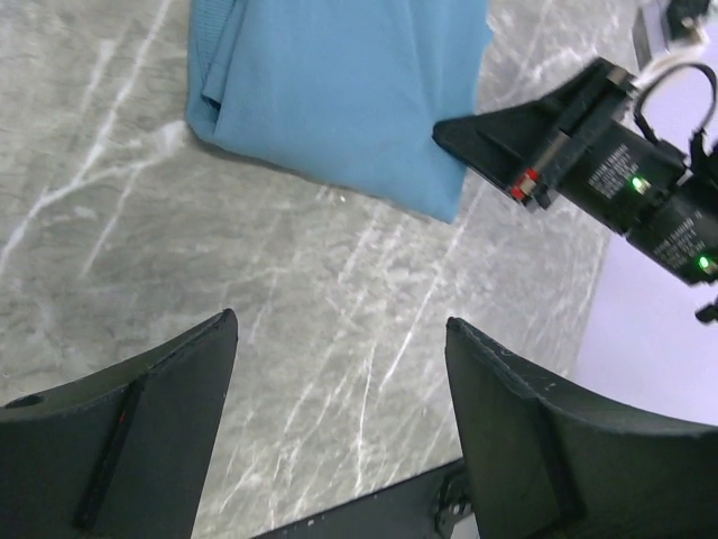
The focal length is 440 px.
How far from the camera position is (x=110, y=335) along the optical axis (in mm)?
221

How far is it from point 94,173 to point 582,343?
0.75 m

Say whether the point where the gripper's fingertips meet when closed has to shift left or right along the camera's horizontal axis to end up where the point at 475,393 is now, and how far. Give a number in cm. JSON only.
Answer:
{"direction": "right", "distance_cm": 3.6}

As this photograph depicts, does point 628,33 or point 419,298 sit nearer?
point 419,298

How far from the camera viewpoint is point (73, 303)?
0.678ft

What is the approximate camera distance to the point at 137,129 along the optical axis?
0.21 m

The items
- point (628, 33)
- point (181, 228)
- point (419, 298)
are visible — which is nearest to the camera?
point (181, 228)

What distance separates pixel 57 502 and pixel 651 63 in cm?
35.1

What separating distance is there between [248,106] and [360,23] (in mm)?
99

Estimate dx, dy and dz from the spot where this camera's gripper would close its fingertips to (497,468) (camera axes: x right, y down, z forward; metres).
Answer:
(0.036, 0.025, -0.056)

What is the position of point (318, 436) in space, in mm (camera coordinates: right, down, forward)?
(-31, 128, 343)

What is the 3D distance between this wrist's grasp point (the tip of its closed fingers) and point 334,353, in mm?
190

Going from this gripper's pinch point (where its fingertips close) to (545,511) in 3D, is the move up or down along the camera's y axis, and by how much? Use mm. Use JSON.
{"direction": "down", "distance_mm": 21}

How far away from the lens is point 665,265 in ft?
0.90

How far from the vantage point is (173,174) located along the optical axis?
0.737ft

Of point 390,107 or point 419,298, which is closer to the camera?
point 390,107

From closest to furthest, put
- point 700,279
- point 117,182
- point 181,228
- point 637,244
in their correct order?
1. point 117,182
2. point 181,228
3. point 700,279
4. point 637,244

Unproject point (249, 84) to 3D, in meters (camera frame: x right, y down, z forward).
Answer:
(-0.055, -0.096, 0.224)

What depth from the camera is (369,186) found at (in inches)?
11.86

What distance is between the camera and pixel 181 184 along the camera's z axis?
22.9cm

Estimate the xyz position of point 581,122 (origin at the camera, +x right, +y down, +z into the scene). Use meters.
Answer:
(0.144, -0.096, 0.280)

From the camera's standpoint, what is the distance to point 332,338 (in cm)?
33.0

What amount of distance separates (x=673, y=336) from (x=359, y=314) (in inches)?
23.32

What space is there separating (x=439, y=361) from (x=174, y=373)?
36.7 cm

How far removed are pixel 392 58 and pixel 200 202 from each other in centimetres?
15.5

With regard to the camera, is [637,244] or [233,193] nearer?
[233,193]

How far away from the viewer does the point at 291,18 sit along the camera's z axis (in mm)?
236
